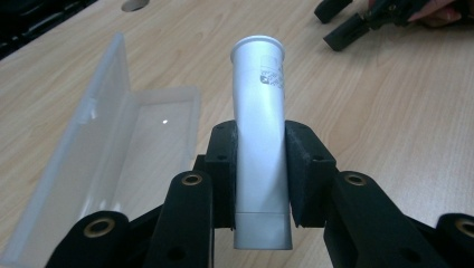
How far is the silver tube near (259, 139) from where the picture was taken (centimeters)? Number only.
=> 9.5
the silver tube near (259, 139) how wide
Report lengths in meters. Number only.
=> 0.018
